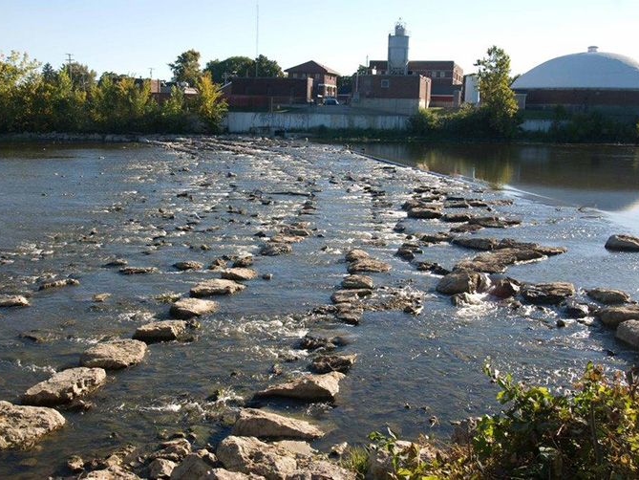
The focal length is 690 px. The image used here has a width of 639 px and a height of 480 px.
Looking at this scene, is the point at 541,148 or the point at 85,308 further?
the point at 541,148

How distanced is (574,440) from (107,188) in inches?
1177

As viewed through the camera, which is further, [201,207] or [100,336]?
[201,207]

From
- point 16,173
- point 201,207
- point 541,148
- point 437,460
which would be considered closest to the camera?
point 437,460

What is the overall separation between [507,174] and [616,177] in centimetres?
660

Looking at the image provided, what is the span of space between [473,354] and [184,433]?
516cm

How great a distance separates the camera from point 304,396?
935 cm

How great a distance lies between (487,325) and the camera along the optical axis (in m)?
12.9

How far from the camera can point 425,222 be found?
24310mm

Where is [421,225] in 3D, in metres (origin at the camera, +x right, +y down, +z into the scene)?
(3.48, -0.50, 23.66)

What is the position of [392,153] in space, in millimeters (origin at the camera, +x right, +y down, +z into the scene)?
(6536, -7789, 62478)

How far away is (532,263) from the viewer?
720 inches

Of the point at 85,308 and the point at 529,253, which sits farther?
the point at 529,253

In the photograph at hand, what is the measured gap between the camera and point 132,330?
39.2 ft

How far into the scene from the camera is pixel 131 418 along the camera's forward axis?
28.4 feet

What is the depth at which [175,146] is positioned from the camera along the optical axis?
212 ft

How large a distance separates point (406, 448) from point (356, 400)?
11.7 feet

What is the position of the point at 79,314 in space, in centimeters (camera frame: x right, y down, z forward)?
(-446, 138, 1276)

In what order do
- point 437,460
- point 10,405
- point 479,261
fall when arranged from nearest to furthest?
point 437,460, point 10,405, point 479,261

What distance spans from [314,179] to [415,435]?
30.9 metres

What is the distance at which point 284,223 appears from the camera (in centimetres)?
2339

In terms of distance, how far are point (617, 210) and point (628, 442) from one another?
88.0 ft

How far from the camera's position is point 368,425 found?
867 cm
